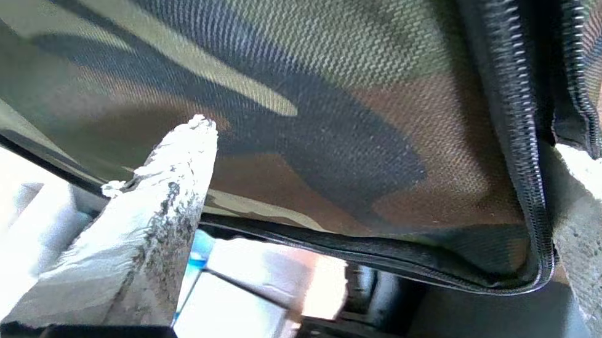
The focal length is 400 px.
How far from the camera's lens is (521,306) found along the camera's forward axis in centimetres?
45.3

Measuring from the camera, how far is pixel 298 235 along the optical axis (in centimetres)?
26.7

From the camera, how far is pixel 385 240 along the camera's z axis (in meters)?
0.20

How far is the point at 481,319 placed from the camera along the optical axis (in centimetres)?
46.1

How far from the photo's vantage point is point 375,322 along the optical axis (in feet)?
1.73

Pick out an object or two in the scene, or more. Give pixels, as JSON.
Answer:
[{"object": "black zipper", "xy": [506, 91]}, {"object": "camouflage bag", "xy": [308, 48]}]

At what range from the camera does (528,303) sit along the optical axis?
453 mm

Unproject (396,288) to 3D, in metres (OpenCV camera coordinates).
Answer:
(0.136, 0.170, 0.555)

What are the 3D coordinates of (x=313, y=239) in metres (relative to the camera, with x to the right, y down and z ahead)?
(0.008, 0.044, 0.248)

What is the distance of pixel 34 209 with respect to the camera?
28.88 inches

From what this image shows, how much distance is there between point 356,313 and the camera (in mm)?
544
